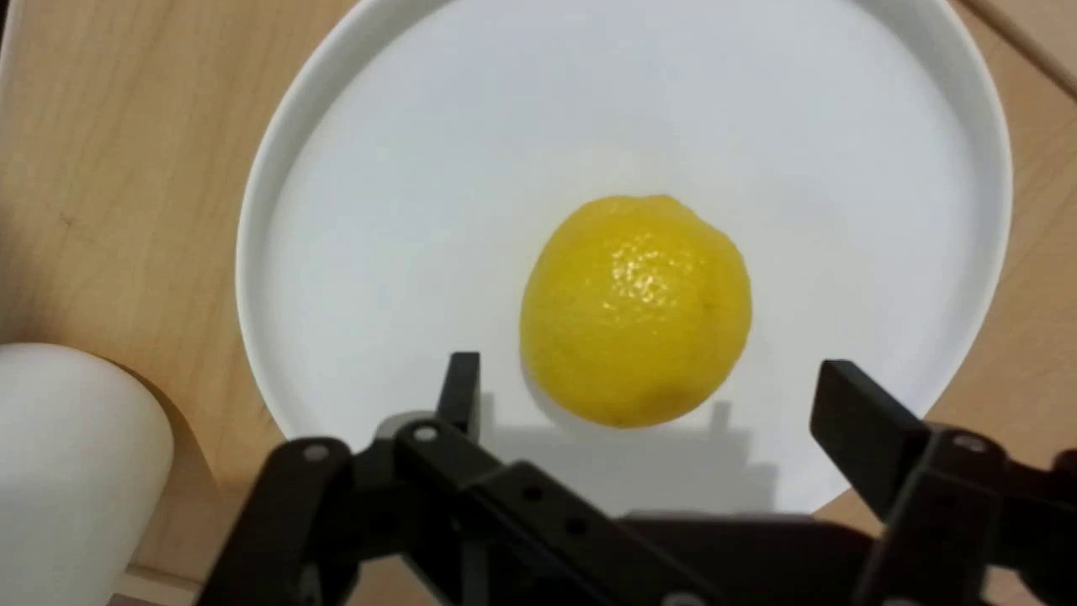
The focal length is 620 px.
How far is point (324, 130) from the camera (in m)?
0.184
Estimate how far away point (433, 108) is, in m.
0.184
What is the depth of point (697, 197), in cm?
20.6
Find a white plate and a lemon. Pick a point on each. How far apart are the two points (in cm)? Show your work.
White plate: pixel (476, 112), depth ≈ 18.6 cm
Lemon: pixel (637, 295), depth ≈ 16.8 cm
Difference across the image ≈ 7.2 cm
Depth difference = 18.6 - 16.8 = 1.8 cm
Distance = √(difference across the image² + depth difference²) = √(7.2² + 1.8²) = 7.4 cm
